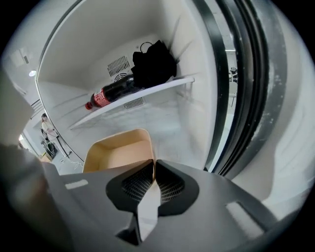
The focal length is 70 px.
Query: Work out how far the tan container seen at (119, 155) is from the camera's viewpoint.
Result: Looks like 157 mm.
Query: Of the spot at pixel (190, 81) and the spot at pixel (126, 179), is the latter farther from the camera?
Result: no
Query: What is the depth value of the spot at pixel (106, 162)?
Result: Somewhere near 149 mm.
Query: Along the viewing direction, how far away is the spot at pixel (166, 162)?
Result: The depth is 97 mm.
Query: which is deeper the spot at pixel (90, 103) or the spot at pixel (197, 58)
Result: The farther one is the spot at pixel (90, 103).
